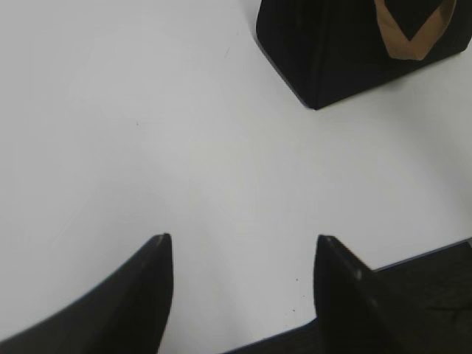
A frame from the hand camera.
> Horizontal and vertical move so the jaws point at the bag at (335, 49)? (in cm) Reply in plain English.
The in-plane displacement between the gripper axis and the bag at (335, 49) amounts to 9.6 cm to the right and 5.2 cm up.
> Looking down the gripper's axis, how far ahead of the tips is the bag at (335, 49)? (in cm) Reply in plain English.
The axial distance from the jaws to the bag at (335, 49) is 29.0 cm.
